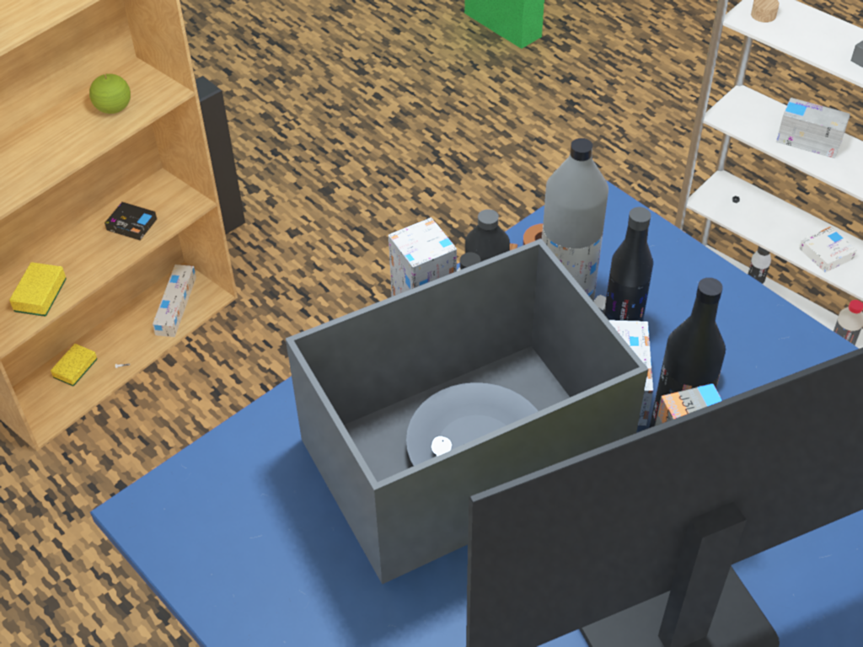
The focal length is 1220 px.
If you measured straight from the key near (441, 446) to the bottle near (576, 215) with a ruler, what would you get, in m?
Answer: 0.37
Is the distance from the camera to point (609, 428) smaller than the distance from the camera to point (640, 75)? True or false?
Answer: True
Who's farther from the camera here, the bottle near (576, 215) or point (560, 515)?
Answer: bottle near (576, 215)
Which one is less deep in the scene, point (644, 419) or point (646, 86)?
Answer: point (644, 419)
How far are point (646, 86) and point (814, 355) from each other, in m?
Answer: 1.82
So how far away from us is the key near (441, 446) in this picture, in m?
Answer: 1.69
